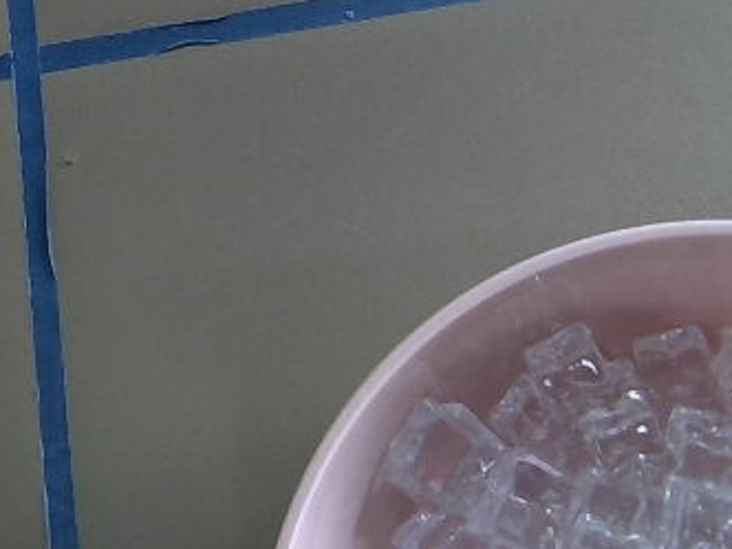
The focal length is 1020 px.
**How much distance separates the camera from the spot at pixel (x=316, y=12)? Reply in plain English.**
The spot at pixel (x=316, y=12) appears at a camera distance of 0.339 metres.

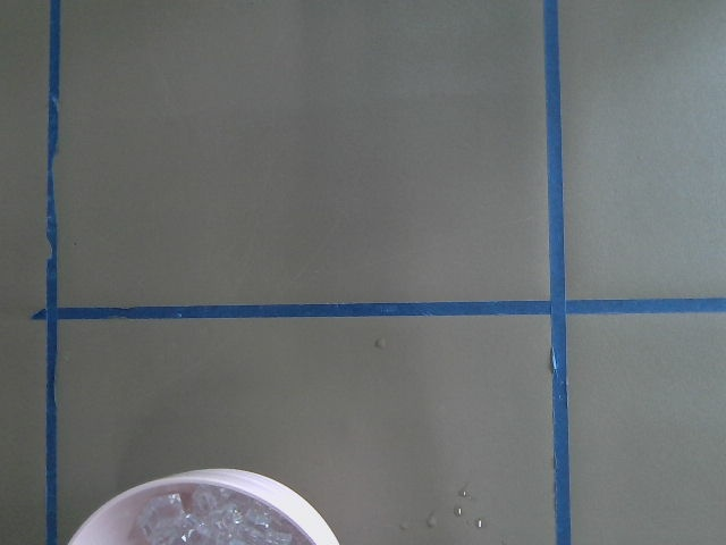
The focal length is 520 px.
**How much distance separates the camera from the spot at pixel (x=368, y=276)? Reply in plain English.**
The spot at pixel (x=368, y=276) appears at a camera distance of 0.399 metres.

